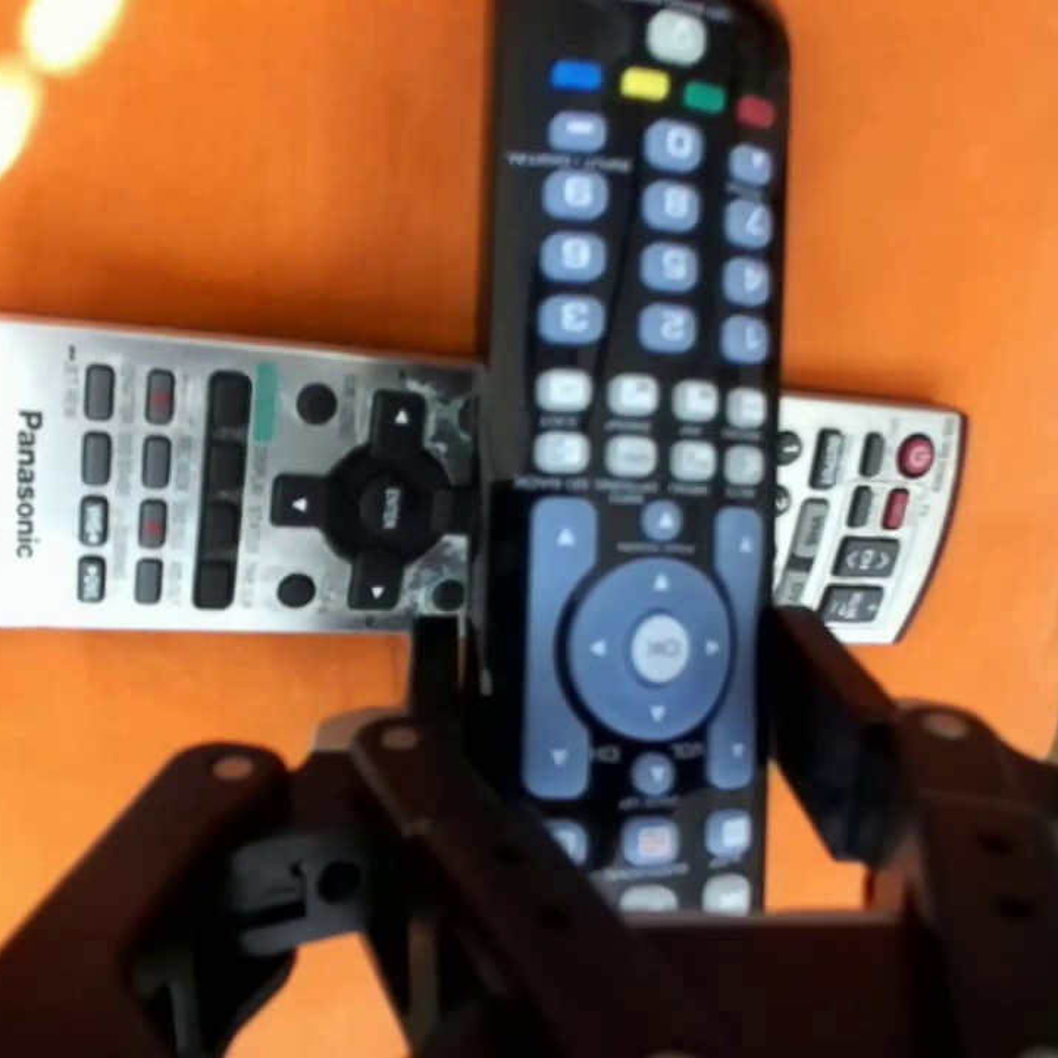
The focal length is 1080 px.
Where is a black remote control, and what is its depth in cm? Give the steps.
Location: (638, 83)
Opposite edges: (480, 450), (773, 459)
Apparent size = √((773 - 480)² + (459 - 450)²) = 293 px
Physical size ≈ 4.4 cm
Depth = focal length · physical size / apparent size = 1080 · 4.4 / 293 = 16.2 cm
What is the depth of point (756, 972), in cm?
9.0
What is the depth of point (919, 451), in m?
0.205
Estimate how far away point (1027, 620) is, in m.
0.249
